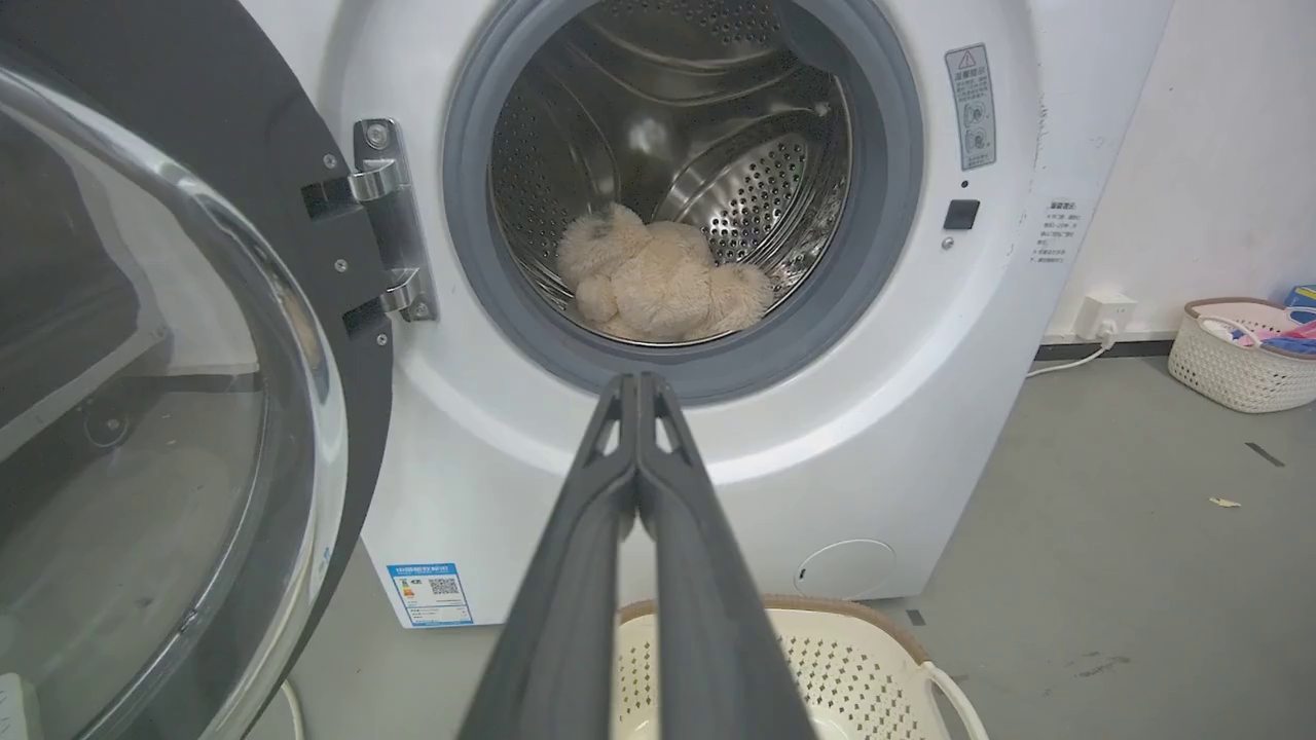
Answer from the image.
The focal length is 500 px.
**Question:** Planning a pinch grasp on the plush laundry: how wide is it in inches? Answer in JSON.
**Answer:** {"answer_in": 4.9}

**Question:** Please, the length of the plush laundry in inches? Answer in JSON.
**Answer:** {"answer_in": 8.2}

